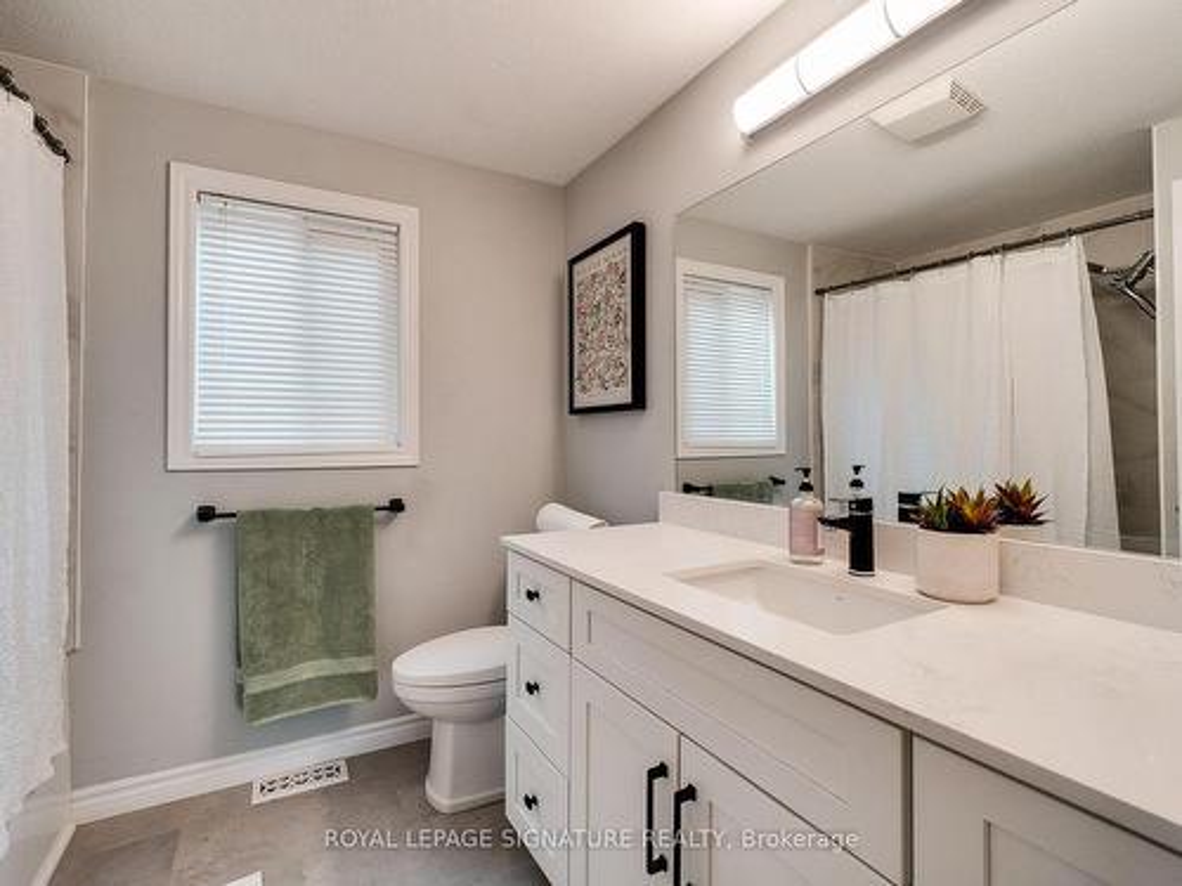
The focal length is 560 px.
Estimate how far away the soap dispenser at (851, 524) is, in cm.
114.5
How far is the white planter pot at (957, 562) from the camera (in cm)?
94.5
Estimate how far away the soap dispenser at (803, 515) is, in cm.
126.1
